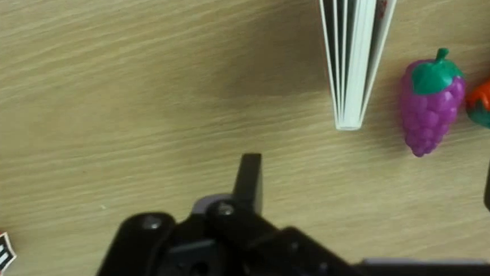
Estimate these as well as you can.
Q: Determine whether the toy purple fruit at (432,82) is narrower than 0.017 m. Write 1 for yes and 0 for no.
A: 0
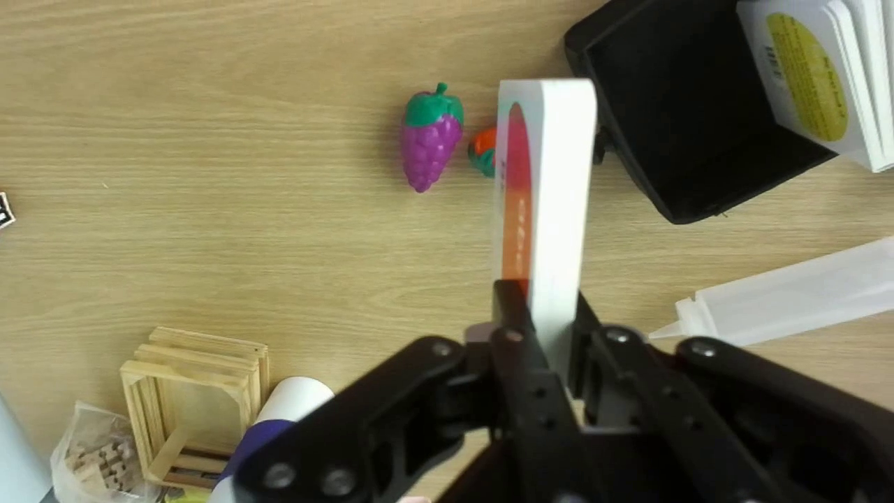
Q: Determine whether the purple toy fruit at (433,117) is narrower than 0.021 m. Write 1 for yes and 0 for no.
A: 0
